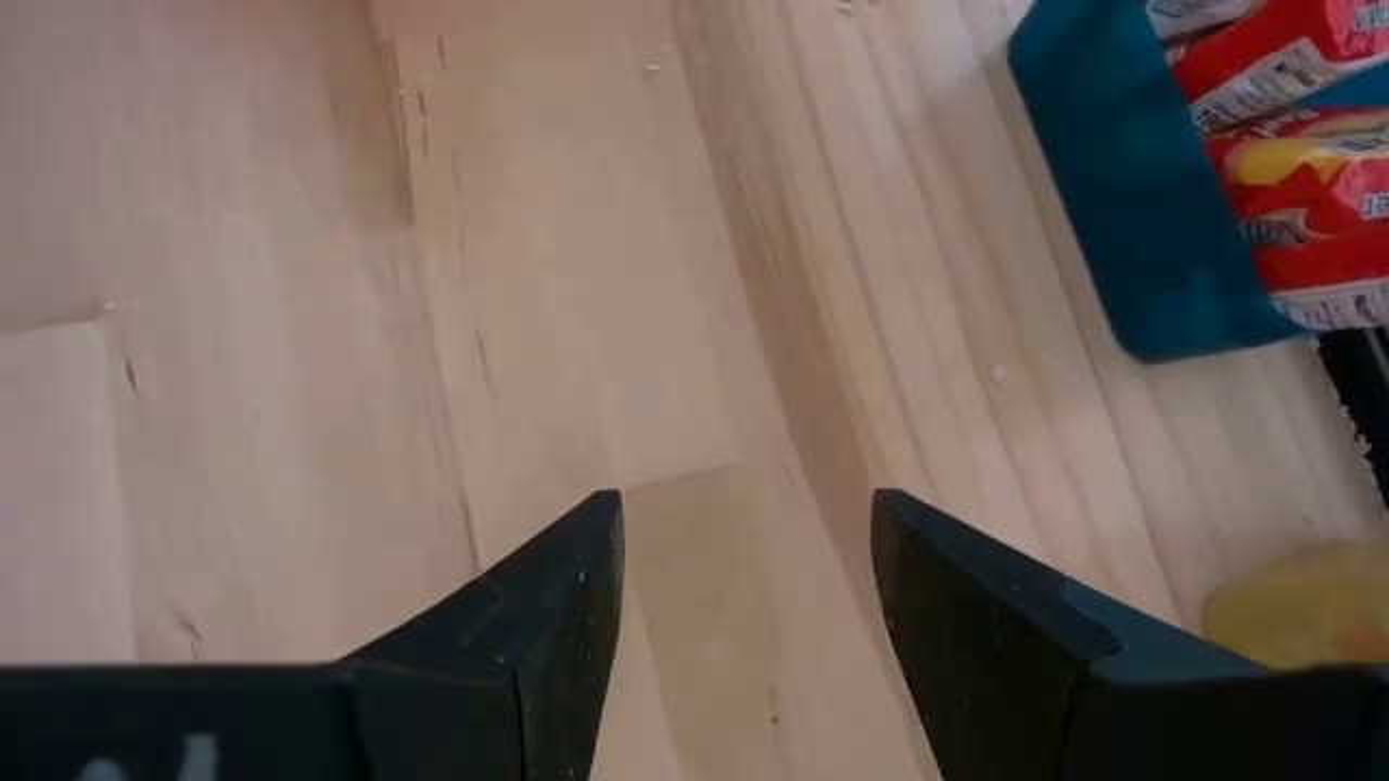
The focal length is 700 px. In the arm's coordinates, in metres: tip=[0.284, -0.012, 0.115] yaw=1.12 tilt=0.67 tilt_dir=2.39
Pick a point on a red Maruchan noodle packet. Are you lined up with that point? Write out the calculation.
Red Maruchan noodle packet: at (1305, 42)
Going straight down, the gripper lands at: (633, 557)
Error right in the image: about 0.197 m
Error up in the image: about 0.156 m
Image right, in the arm's axes = (cos(yaw), sin(yaw)) = (cos(1.12), sin(1.12)) = (0.436, 0.900)
Image up, in the arm's axes = (-sin(yaw), cos(yaw)) = (-0.900, 0.436)
Move = error right * image right + error up * image up = 0.197 * (0.436, 0.900) + 0.156 * (-0.900, 0.436) = (-0.055, 0.245) m
Goal = tip + move = (0.284, -0.012) + (-0.055, 0.245) = (0.229, 0.233) m
Distance to move = sqrt((-0.055)^2 + 0.245^2) = 0.251 m
Lined up (within 0.02 m)? 0.251 >= 0.02, so no
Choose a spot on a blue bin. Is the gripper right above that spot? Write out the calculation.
Blue bin: at (1151, 213)
Going straight down, the gripper lands at: (633, 557)
Error right in the image: about 0.195 m
Error up in the image: about 0.130 m
Image right, in the arm's axes = (cos(yaw), sin(yaw)) = (cos(1.12), sin(1.12)) = (0.436, 0.900)
Image up, in the arm's axes = (-sin(yaw), cos(yaw)) = (-0.900, 0.436)
Move = error right * image right + error up * image up = 0.195 * (0.436, 0.900) + 0.130 * (-0.900, 0.436) = (-0.032, 0.232) m
Goal = tip + move = (0.284, -0.012) + (-0.032, 0.232) = (0.252, 0.220) m
Distance to move = sqrt((-0.032)^2 + 0.232^2) = 0.234 m
Lined up (within 0.02 m)? 0.234 >= 0.02, so no
